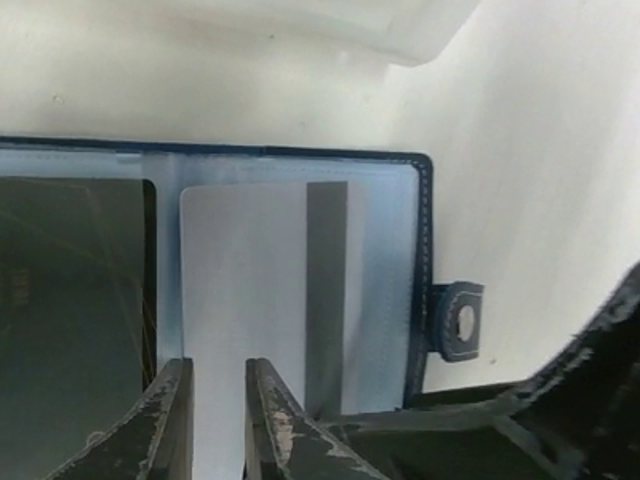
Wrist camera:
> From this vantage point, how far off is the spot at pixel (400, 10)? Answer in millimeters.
161 mm.
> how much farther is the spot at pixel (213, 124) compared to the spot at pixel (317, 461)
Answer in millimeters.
90 mm.
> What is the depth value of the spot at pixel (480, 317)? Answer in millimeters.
227 mm.
